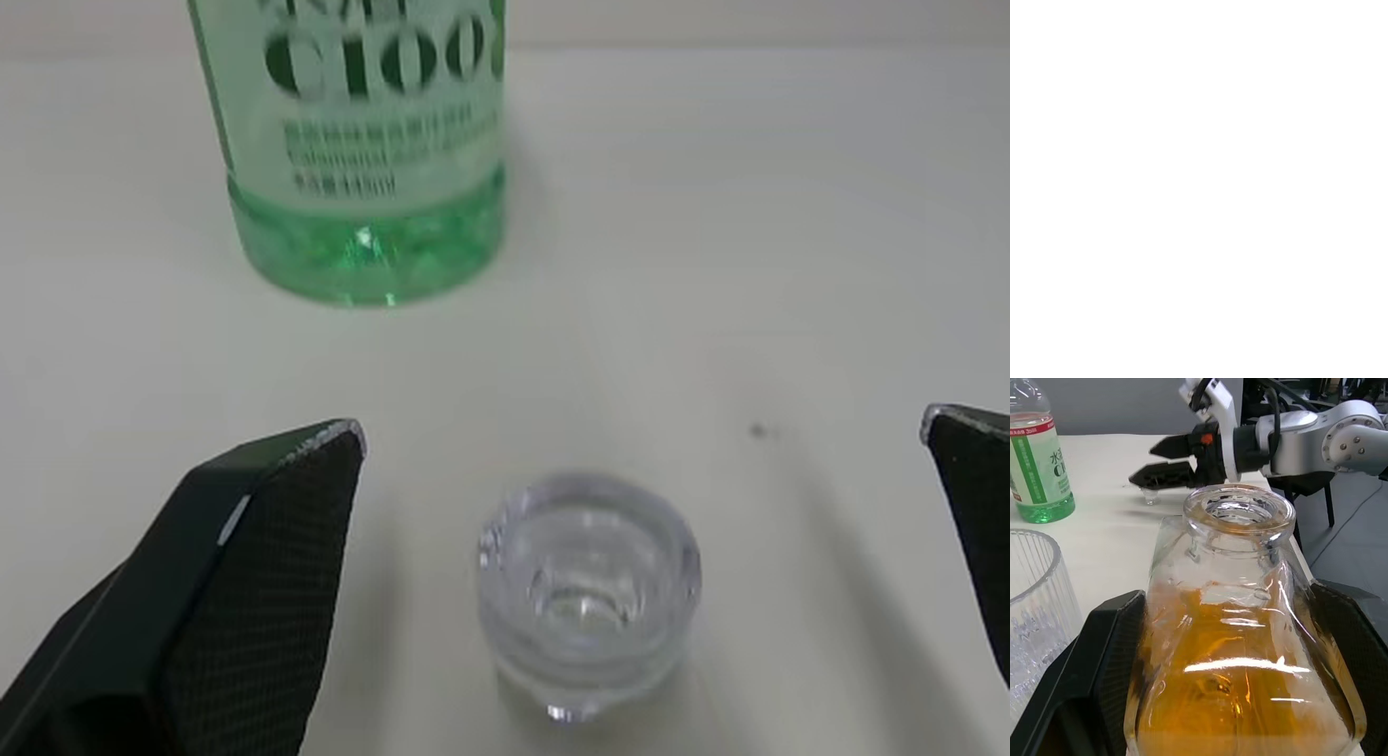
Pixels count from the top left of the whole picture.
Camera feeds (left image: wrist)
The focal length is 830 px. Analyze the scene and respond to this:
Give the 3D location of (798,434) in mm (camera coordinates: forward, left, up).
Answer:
(151, -55, -11)

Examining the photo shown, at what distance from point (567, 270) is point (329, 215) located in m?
0.05

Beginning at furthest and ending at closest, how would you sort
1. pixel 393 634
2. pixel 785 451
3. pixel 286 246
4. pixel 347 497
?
pixel 286 246 → pixel 785 451 → pixel 393 634 → pixel 347 497

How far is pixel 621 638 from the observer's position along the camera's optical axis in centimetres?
11.9

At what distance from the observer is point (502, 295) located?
18.4cm

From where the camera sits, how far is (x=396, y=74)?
0.508 ft

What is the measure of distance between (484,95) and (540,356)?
54mm

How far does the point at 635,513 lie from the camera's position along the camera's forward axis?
134 mm

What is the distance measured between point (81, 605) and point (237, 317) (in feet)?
0.38

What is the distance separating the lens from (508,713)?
113 millimetres

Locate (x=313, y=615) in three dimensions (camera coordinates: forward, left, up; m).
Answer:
(0.088, 0.020, -0.025)

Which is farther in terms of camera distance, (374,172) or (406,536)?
(374,172)

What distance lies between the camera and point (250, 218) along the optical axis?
178mm

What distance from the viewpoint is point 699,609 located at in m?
0.12

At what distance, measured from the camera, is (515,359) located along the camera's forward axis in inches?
6.61

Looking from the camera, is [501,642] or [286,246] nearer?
[501,642]

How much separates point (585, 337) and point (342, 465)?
86 millimetres

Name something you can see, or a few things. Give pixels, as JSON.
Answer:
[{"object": "small clear glass stopper", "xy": [586, 586]}]
